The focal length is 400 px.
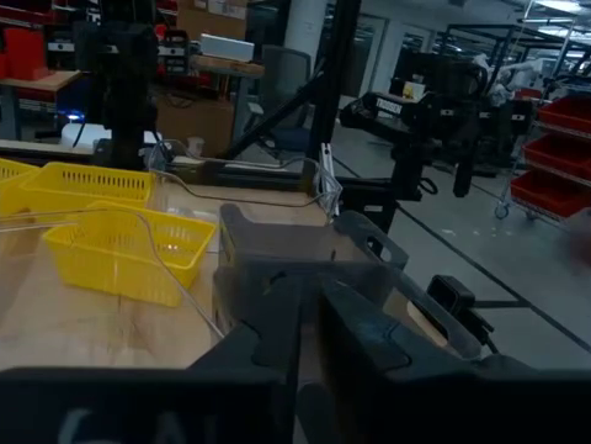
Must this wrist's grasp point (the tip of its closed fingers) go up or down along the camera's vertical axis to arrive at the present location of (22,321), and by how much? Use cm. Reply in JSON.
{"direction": "down", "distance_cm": 7.3}

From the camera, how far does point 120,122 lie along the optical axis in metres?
0.660

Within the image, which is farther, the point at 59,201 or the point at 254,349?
the point at 59,201

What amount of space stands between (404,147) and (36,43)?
1.673 m

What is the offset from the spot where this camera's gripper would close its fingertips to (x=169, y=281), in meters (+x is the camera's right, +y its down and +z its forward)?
(-0.139, 0.043, 0.307)

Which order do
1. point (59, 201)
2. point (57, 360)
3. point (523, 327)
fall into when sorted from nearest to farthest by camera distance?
point (57, 360)
point (59, 201)
point (523, 327)

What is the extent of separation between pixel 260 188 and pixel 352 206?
0.661ft

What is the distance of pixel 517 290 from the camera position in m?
2.382

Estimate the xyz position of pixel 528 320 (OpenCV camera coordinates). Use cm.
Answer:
(120.6, 50.7, 210.2)

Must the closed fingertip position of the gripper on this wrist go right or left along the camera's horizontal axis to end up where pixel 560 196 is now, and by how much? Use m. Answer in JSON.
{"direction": "right", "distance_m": 2.020}

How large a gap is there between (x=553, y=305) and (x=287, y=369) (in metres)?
2.702

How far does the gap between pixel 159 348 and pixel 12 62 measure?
1832 millimetres

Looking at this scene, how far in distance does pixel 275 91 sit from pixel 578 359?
2342 mm

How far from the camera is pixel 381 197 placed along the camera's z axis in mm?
871

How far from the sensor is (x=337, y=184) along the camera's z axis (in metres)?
0.764

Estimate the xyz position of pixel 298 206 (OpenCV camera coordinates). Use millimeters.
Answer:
(5, -29, 755)

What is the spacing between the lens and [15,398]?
1.31 inches

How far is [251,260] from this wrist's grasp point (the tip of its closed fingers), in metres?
0.273

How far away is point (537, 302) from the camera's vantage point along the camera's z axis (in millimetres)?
2288

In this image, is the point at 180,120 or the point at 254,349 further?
the point at 180,120

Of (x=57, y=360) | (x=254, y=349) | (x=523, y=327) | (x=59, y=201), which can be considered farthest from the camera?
(x=523, y=327)

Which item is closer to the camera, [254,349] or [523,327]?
[254,349]

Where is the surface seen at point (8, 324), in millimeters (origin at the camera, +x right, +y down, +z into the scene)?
(-265, 95, 351)

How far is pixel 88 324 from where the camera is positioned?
37.2cm

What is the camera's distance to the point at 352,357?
0.242 ft

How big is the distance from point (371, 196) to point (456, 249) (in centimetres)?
212.8

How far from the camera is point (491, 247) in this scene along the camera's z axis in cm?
290.3
